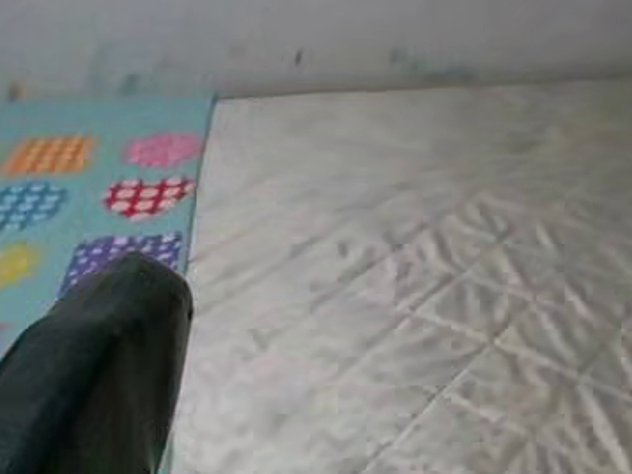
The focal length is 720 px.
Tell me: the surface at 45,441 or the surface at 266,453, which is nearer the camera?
surface at 45,441
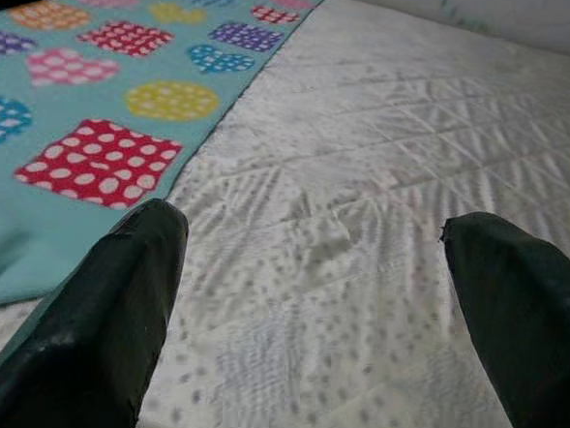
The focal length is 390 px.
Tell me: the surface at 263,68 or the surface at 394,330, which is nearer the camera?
surface at 394,330
